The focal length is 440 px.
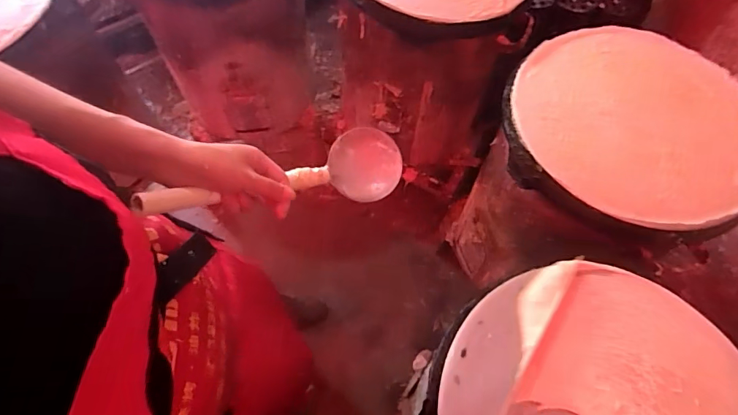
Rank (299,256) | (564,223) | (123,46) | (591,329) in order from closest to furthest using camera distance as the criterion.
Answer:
(591,329), (564,223), (299,256), (123,46)

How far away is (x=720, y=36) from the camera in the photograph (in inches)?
43.95

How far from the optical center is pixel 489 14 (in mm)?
771

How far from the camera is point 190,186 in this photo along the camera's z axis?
0.41m

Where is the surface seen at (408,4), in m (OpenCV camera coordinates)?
(0.067, -0.349, 0.755)

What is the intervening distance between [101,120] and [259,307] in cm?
41.7

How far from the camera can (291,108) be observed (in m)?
1.19

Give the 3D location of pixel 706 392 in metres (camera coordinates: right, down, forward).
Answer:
(0.384, 0.210, 0.499)

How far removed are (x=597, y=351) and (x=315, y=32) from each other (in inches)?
66.67

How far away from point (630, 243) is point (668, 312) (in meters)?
0.12

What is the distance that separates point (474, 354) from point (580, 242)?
293mm

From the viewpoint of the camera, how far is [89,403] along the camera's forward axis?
9.26 inches

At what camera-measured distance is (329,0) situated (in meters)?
1.80

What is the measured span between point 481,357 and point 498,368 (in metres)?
0.02

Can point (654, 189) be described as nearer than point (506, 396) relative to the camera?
No

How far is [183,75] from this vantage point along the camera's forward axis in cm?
104.8

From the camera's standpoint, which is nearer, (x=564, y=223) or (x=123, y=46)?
(x=564, y=223)

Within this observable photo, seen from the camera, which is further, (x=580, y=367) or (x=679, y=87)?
(x=679, y=87)

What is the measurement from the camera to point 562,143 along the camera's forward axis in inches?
25.65

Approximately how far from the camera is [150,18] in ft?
3.06

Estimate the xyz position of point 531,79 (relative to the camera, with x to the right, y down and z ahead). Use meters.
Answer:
(0.263, -0.208, 0.710)

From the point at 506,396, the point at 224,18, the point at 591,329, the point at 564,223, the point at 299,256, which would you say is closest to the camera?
the point at 506,396

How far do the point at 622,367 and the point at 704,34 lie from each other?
1087mm
